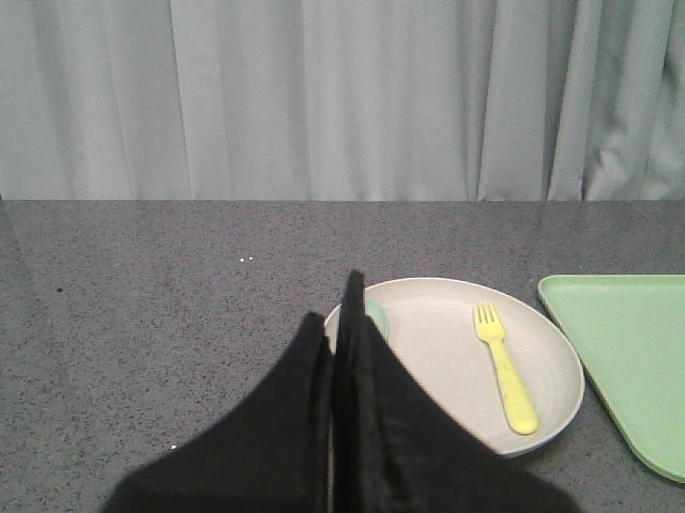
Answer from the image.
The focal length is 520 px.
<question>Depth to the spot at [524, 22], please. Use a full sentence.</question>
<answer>Relative to the camera, the spot at [524, 22] sits at a depth of 684 mm.</answer>
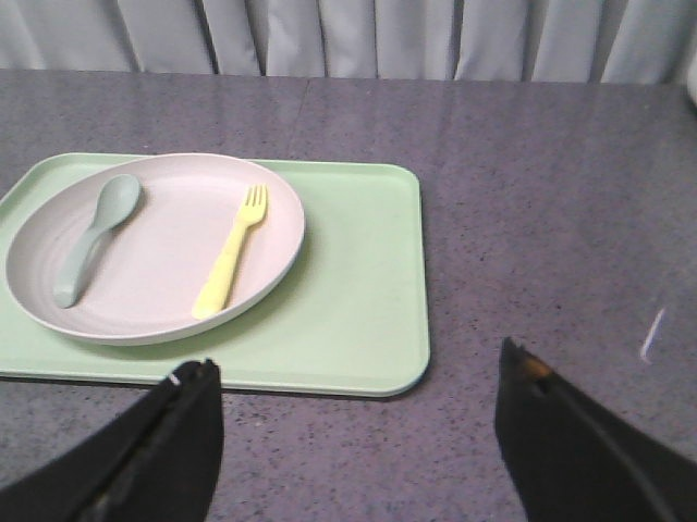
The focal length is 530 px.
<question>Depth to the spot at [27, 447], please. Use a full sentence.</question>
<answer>Relative to the camera, the spot at [27, 447] sits at a depth of 319 mm.</answer>
